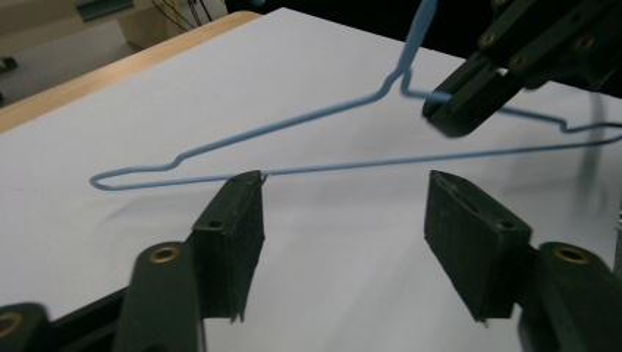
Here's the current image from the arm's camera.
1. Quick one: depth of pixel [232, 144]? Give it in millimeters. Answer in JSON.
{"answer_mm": 302}
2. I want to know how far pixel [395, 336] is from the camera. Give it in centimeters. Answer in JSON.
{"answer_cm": 18.5}
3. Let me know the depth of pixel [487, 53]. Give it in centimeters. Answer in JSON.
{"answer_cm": 16.8}
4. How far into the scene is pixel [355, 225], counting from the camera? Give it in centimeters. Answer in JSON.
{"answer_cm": 23.9}
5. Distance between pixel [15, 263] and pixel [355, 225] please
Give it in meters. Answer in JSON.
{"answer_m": 0.240}
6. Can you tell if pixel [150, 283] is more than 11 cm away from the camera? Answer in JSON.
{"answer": false}
